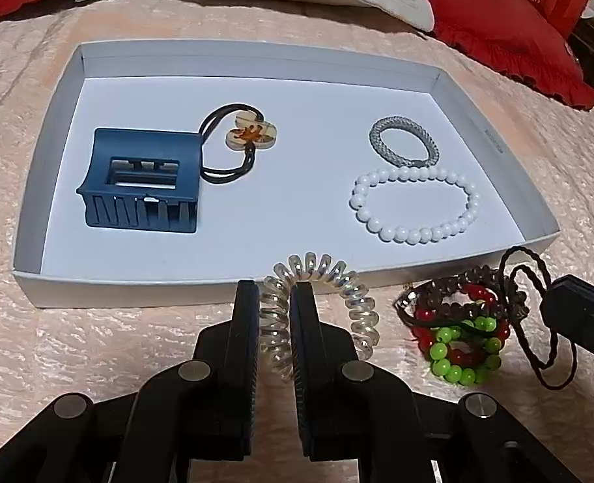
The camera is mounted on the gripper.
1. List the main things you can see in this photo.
Tray, claw clip, hair ties, beaded bracelets, gripper, bedspread, cushions
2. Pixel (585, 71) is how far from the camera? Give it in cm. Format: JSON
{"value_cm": 91.3}
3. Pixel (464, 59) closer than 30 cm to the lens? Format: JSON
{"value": false}
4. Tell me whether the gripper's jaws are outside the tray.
Yes, the gripper's jaws are outside the tray.
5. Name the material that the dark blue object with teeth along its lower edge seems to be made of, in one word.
Plastic
